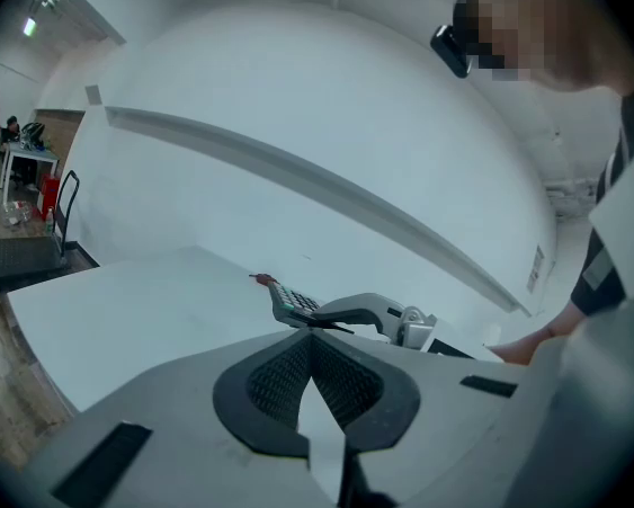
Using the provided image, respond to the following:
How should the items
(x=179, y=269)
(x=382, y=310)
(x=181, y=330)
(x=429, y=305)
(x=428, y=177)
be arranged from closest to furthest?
1. (x=382, y=310)
2. (x=181, y=330)
3. (x=179, y=269)
4. (x=428, y=177)
5. (x=429, y=305)

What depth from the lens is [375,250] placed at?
936 mm

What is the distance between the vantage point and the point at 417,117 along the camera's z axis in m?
0.703

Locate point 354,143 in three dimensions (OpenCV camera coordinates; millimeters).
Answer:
(180, -513, 703)

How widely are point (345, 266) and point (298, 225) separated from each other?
339 millimetres

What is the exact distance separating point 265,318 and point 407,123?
1.140 metres

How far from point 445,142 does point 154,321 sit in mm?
1453

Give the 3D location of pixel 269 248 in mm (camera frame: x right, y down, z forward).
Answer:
(-256, -30, 896)

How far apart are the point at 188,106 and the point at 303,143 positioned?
68.5 cm

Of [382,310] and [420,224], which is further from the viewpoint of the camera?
[420,224]

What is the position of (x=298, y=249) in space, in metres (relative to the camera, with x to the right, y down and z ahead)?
(-0.097, -0.024, 0.910)

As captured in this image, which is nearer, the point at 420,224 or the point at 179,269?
the point at 179,269

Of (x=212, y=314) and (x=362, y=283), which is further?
(x=362, y=283)

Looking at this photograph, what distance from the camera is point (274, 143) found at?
670mm

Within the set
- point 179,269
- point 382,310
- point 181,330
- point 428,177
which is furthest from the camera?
point 428,177

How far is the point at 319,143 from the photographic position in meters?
0.690

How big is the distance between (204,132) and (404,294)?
1547 mm

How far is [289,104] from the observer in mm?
644

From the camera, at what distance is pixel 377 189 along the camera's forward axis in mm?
746

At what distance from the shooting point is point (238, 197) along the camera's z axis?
2.712 ft

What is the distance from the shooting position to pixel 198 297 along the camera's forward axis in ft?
1.589

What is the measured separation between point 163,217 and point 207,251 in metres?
0.378

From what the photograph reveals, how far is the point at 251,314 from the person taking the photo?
1.861ft
